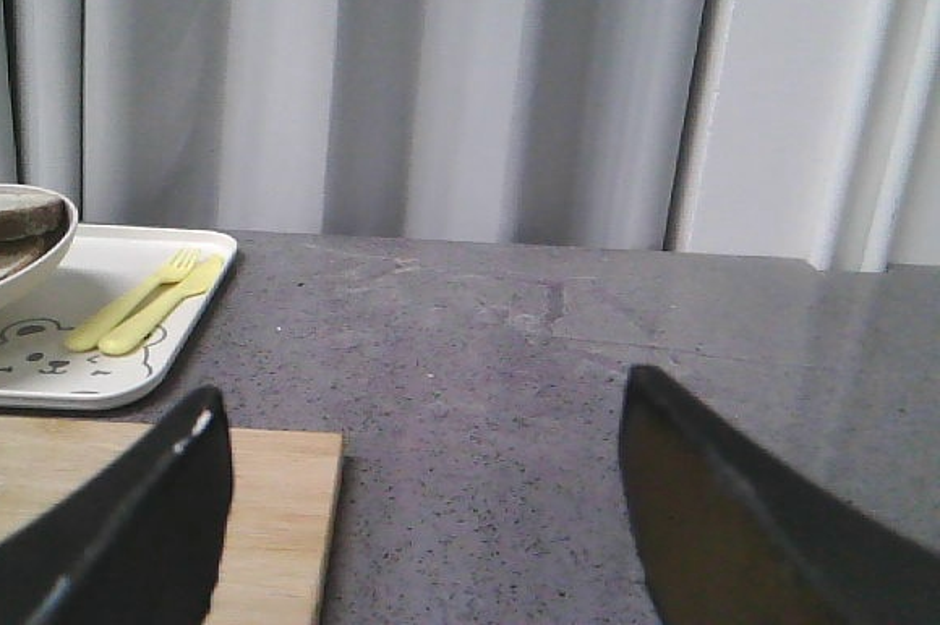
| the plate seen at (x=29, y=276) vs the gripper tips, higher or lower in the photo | higher |
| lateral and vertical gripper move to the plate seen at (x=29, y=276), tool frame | 9.6 in left, 5.3 in down |
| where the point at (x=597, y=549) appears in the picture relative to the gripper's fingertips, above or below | below |
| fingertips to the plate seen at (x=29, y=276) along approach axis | 13.8 in |
